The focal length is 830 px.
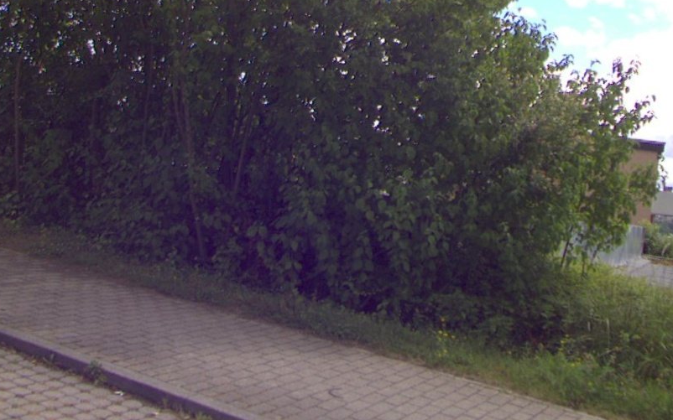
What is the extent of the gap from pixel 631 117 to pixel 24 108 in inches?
273

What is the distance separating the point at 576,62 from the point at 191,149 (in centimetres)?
389

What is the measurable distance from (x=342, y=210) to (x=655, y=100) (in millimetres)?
2989

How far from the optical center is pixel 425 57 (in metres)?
7.30

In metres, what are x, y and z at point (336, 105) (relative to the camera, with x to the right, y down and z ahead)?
(0.00, -0.91, 7.42)

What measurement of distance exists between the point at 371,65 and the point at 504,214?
1633mm

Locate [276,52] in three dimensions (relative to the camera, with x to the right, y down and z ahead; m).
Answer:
(-0.57, -1.43, 7.70)

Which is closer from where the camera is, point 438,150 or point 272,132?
point 438,150

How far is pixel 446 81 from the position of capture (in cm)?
673

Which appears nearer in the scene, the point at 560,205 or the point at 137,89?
the point at 560,205

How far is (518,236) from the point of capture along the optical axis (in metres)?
7.09

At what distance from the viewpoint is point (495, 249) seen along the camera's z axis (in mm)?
6939

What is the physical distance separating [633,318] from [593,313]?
298 millimetres

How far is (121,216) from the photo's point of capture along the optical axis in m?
8.32

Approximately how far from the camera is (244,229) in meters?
7.97

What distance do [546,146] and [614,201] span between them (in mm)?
1084

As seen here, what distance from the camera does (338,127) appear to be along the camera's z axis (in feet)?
24.1

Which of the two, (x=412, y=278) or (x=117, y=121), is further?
(x=117, y=121)

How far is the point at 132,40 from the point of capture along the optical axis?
856 centimetres

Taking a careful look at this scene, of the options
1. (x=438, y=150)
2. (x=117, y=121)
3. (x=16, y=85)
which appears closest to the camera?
(x=438, y=150)

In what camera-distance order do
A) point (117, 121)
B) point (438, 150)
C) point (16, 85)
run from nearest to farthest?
point (438, 150), point (117, 121), point (16, 85)

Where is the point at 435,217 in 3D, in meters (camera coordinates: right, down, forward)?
(0.83, 0.06, 6.98)

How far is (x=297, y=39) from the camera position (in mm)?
7008
